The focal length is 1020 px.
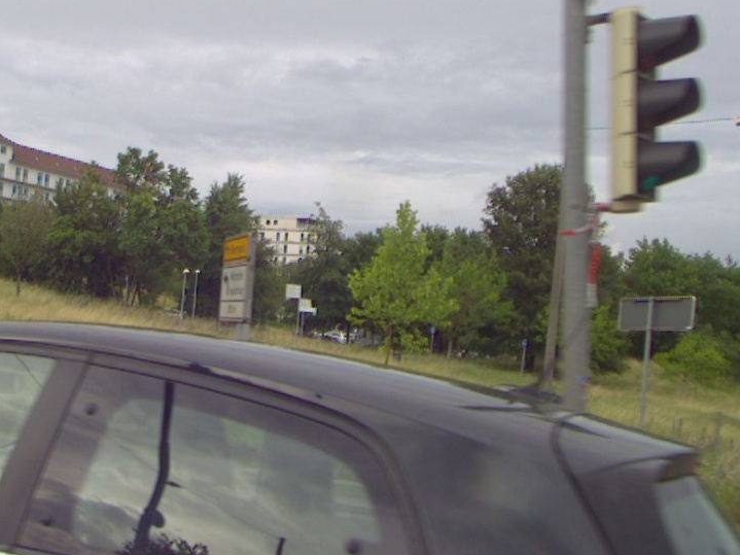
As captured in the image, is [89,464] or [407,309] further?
[407,309]

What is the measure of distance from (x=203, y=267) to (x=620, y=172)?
6847 centimetres

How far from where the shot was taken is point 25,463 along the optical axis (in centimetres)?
346

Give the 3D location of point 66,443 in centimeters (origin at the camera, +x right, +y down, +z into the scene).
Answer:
(-110, 58, 355)

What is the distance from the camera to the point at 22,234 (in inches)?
2103

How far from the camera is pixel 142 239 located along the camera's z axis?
70.0m

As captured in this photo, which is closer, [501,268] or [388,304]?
[388,304]

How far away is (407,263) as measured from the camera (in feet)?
132

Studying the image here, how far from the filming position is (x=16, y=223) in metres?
52.9

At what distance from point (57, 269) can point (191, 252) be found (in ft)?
33.3

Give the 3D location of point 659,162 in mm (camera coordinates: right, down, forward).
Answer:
(1219, -470, 4789)

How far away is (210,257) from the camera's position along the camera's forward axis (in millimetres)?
75682

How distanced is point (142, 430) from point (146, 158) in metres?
72.9

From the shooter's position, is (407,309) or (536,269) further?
(536,269)

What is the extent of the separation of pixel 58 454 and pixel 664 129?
123 inches

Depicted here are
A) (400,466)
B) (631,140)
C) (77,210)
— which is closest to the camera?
(400,466)

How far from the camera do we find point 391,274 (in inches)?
1596

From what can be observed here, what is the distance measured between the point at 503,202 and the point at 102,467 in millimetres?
73329

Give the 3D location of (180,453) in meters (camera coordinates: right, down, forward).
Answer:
(-0.43, 0.39, 2.27)

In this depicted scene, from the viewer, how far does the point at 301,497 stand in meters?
3.09

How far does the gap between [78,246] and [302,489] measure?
69892 mm

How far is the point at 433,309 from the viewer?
40.1 metres

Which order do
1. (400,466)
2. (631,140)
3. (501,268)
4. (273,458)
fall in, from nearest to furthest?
(400,466)
(273,458)
(631,140)
(501,268)
